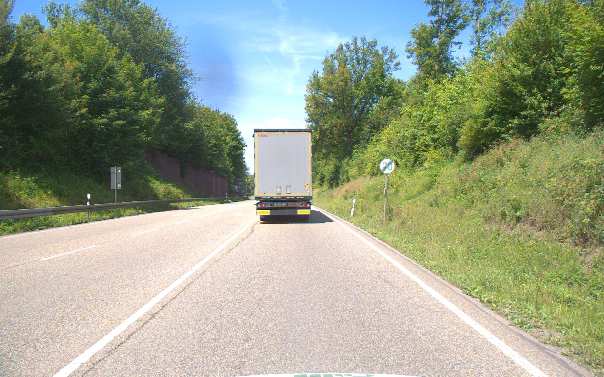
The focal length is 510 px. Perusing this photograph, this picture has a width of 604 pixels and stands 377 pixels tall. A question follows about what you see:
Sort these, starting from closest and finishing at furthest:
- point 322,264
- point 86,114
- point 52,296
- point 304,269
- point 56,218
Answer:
point 52,296
point 304,269
point 322,264
point 56,218
point 86,114

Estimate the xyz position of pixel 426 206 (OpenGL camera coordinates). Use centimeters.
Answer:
(428, -72, -1820)

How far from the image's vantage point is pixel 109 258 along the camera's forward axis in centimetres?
1160

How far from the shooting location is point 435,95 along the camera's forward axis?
2561cm

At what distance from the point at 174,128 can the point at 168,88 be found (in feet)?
16.8

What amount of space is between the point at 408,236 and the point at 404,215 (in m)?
4.12

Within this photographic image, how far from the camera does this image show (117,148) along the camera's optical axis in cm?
3572

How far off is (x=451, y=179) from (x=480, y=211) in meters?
4.55

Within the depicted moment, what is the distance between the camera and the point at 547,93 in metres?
15.1

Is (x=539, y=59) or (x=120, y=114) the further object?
(x=120, y=114)

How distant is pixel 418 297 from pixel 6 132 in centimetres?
2708

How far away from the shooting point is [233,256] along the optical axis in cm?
1173

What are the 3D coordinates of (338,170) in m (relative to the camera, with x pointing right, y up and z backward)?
(4.52, 2.00, -71.48)

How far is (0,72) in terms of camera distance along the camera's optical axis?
24638 mm

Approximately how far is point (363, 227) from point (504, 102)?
6.56 metres

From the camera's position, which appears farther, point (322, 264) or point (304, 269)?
point (322, 264)

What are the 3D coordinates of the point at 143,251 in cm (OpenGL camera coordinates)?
(-412, -159, -1278)

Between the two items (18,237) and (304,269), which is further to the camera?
(18,237)

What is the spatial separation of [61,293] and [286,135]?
1484 centimetres

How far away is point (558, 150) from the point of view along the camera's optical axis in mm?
11872

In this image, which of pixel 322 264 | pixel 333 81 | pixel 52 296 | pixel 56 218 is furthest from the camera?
pixel 333 81

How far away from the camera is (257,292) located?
25.2 ft

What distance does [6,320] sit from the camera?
19.9 feet
